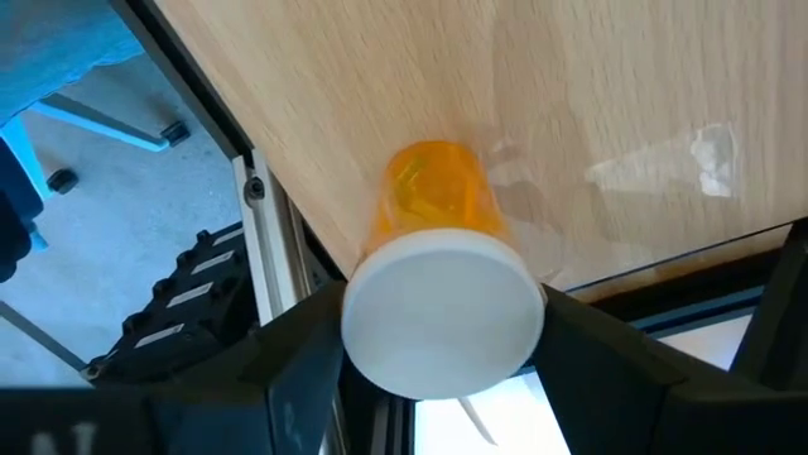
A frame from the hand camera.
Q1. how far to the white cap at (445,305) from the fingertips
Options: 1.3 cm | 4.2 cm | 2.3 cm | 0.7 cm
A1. 2.3 cm

